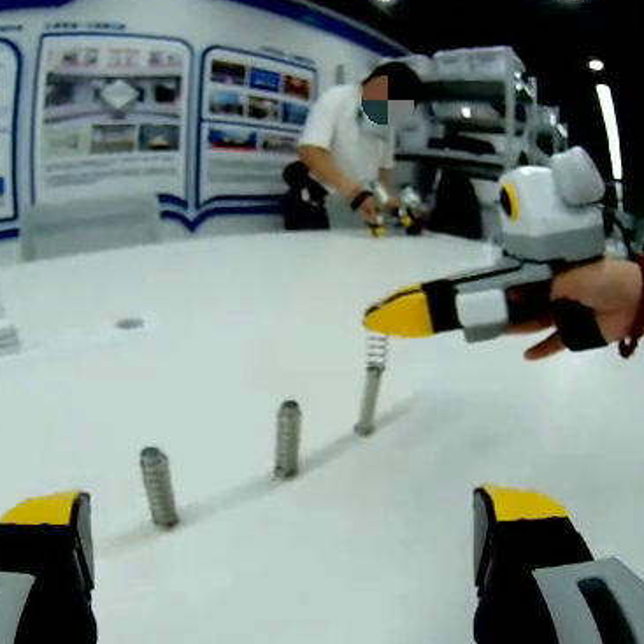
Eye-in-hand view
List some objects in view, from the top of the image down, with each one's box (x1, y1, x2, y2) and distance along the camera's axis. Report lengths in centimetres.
white storage shelf: [423, 72, 537, 168]; 183.5 cm
gray mesh chair: [21, 195, 160, 260]; 91.7 cm
metal spring: [275, 400, 302, 479]; 22.1 cm
metal spring: [140, 447, 179, 528]; 17.3 cm

